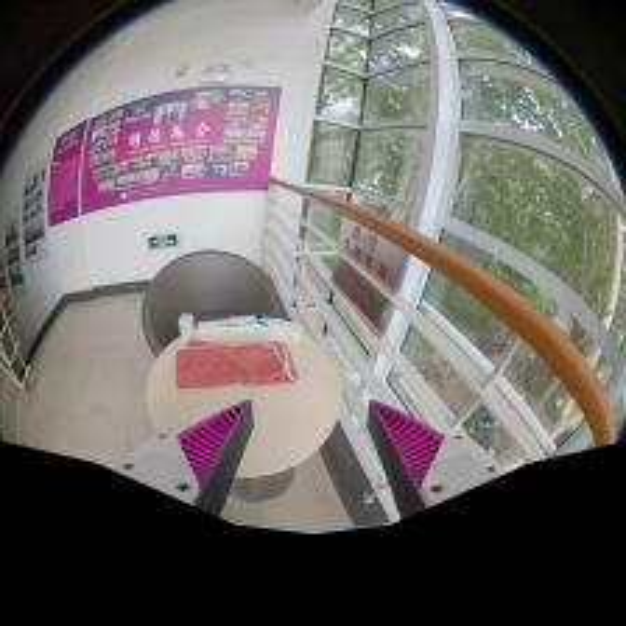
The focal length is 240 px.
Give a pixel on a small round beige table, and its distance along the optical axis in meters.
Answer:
(197, 403), 0.574 meters

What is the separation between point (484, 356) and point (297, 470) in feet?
4.75

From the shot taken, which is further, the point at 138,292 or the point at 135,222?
the point at 138,292

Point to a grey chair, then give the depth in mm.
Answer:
[202,286], 1364 mm

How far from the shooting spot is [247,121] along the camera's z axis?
1753mm

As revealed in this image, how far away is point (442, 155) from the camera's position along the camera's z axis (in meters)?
1.19

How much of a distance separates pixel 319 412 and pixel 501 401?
46.3 centimetres

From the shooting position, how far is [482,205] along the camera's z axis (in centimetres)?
115.6

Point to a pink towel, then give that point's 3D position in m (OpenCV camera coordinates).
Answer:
(236,364), at (-0.229, 0.156, 0.691)

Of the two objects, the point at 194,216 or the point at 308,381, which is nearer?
the point at 308,381

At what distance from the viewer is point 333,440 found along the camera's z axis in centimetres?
119.7

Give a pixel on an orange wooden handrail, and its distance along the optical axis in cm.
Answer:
(448,275), 45.8 cm

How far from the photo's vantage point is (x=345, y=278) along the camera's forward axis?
0.96 meters

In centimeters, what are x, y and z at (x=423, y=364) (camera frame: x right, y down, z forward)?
(96.6, 46.2, 196.8)

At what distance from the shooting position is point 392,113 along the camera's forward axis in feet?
5.56

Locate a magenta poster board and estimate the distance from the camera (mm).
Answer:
(174,146), 1629 mm

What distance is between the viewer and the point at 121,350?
1.56 m

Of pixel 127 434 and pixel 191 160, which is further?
pixel 191 160

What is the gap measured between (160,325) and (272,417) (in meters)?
0.93

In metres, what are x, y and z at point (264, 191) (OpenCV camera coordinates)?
(-0.504, -1.233, 2.254)

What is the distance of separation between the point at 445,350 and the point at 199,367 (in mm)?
664

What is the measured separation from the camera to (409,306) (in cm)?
66.1
